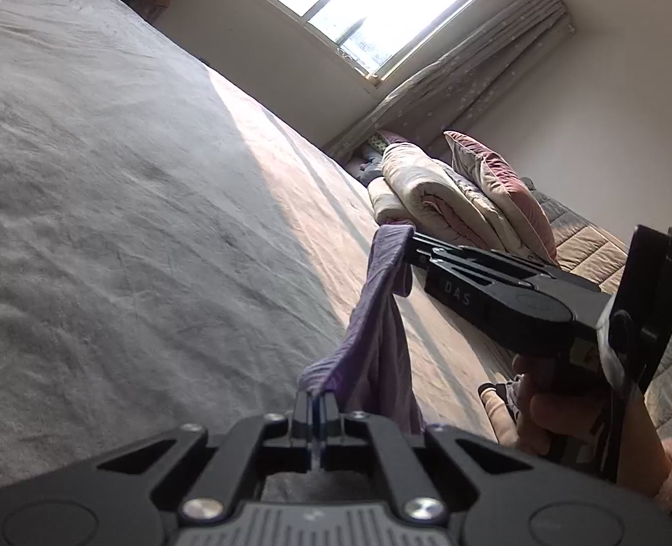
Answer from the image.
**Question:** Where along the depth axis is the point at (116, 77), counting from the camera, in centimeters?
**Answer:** 50.9 cm

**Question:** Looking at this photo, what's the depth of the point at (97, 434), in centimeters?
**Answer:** 14.6 cm

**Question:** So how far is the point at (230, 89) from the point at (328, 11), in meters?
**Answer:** 1.565 m

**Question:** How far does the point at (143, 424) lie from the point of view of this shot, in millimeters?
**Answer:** 171 mm

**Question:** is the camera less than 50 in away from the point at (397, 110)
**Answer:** no

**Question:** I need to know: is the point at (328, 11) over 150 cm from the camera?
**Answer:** yes

